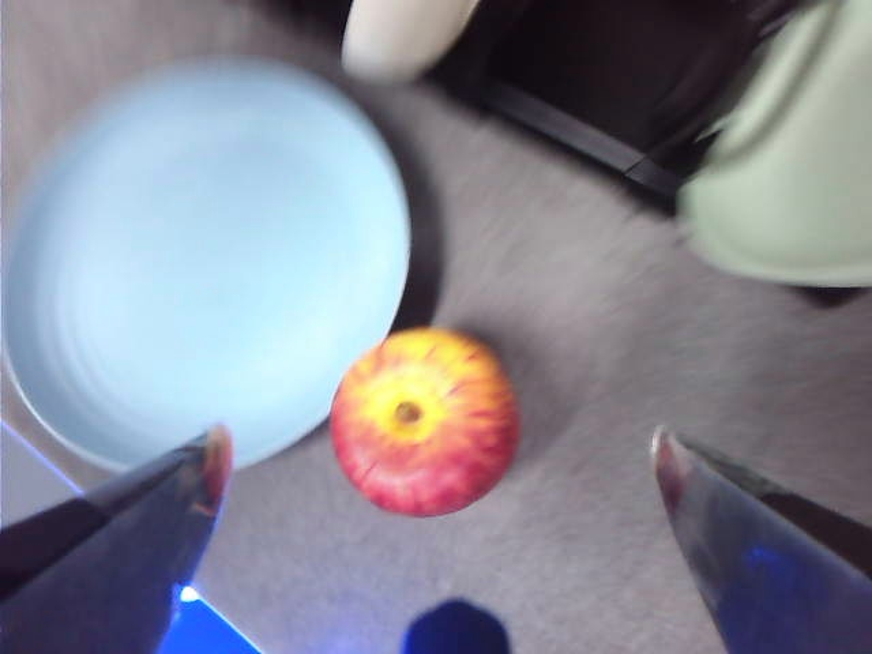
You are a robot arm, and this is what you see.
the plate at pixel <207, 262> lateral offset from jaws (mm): 120 left
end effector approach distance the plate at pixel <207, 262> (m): 0.19
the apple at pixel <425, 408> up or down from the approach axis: down
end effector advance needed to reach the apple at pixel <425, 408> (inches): 3
